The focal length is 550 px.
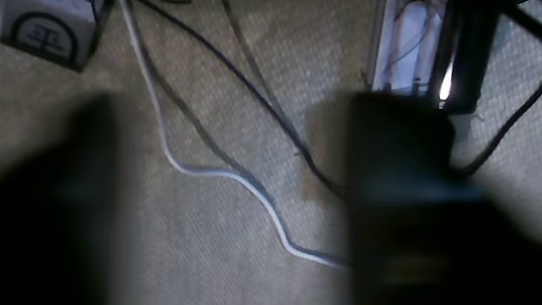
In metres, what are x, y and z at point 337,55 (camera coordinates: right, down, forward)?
(0.076, -0.113, 0.641)

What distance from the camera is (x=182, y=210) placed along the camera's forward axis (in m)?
0.752

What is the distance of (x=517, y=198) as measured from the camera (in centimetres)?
77.7

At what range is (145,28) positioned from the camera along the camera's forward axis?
0.632 metres

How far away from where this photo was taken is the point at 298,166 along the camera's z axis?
72.1 cm

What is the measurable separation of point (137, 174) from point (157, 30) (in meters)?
0.199

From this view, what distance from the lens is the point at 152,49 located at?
0.645 meters

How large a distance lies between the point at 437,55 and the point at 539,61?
0.186 meters

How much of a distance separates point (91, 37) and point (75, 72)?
0.089 meters

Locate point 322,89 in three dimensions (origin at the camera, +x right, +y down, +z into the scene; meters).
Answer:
(0.061, -0.076, 0.664)

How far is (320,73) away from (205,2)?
0.513ft

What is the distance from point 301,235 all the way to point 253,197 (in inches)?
3.82

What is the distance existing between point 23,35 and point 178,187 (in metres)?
0.271

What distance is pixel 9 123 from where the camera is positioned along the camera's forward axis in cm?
69.3

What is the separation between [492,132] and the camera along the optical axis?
72.7 cm

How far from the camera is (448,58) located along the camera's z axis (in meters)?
0.563

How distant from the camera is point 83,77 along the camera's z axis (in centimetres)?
65.9

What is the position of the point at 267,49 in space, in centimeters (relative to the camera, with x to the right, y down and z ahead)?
(-0.4, -11.9, 64.0)
